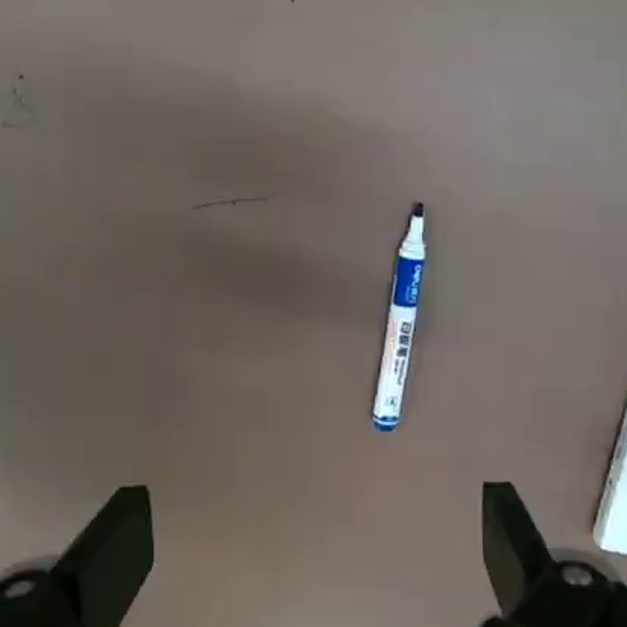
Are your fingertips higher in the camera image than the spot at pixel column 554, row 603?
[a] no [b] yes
b
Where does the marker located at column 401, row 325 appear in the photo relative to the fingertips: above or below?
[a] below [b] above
b
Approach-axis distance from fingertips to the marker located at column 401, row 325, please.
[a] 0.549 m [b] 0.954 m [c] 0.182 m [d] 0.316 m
c
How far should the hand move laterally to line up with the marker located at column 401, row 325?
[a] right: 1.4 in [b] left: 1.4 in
a
